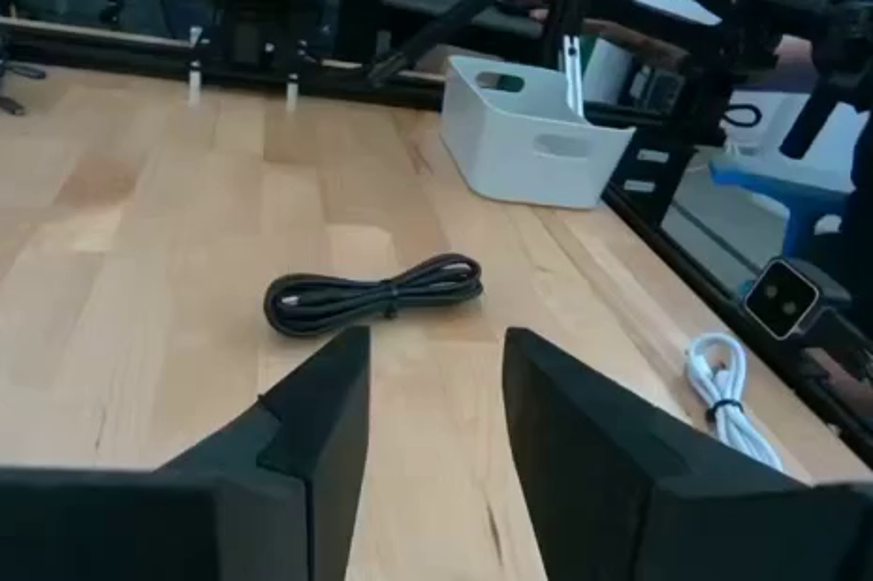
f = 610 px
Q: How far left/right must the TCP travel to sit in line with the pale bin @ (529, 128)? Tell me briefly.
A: For the pale bin @ (529, 128): 111 mm to the right.
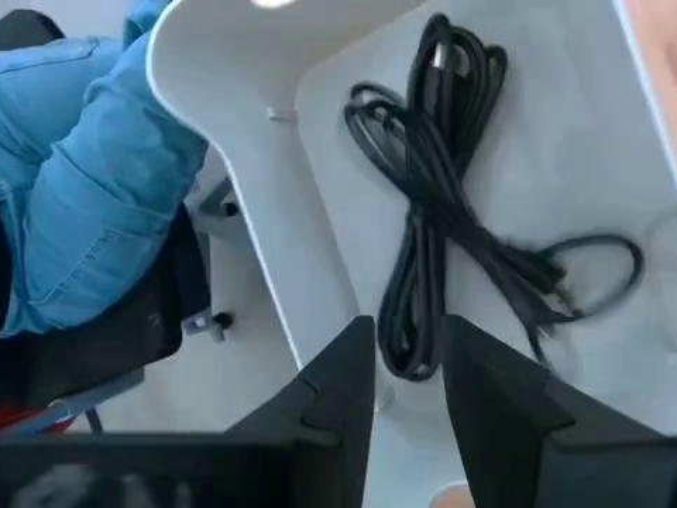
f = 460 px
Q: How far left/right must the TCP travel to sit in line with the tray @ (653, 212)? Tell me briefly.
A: For the tray @ (653, 212): 97 mm to the right.
